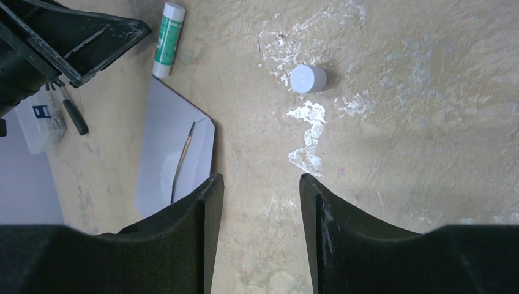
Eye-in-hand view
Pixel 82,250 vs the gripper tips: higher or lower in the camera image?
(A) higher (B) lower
(B) lower
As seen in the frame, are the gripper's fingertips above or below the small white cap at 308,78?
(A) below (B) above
(A) below
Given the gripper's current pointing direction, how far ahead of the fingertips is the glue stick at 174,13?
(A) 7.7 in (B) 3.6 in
(A) 7.7 in
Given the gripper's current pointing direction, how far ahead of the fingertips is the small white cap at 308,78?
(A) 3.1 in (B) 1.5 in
(A) 3.1 in
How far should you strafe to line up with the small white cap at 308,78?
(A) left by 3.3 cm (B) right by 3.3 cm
(B) right by 3.3 cm
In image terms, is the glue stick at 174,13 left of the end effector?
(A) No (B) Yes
(B) Yes
